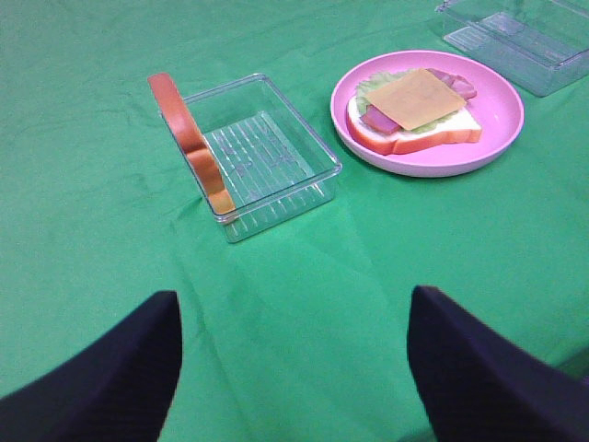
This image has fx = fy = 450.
Could you tell me how far apart the spot at [494, 376] and the spot at [583, 16] really are, in centimetres?
68.6 centimetres
How far off is the spot at [495, 250] from the spot at [129, 70], in centimetres?
54.3 centimetres
Say how far the spot at [96, 88] is from the spot at [538, 198]. Give it in centimetres.
57.2 centimetres
Camera-to-spot at [40, 284] range, in centimetres?
43.0 centimetres
How far off is the spot at [495, 250] from whoever took this picture, in centimetres?
41.9 centimetres
How far back from the lens is the spot at [538, 198], in centimetres?
45.5 centimetres
